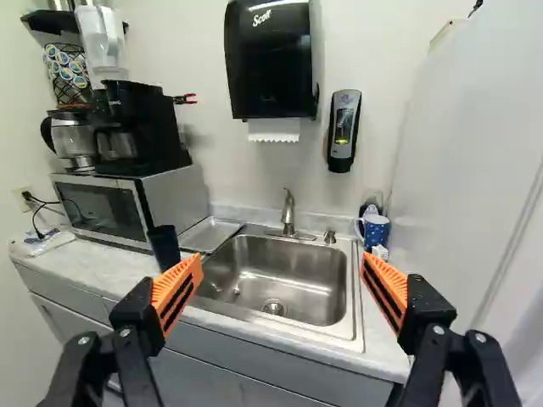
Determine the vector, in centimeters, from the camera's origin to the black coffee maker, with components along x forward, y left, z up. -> 74.5, 54.4, 33.5
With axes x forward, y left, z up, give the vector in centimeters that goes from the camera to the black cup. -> 64.8, 37.3, -10.7
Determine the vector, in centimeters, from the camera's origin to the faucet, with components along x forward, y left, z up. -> 90.3, -4.6, -0.4
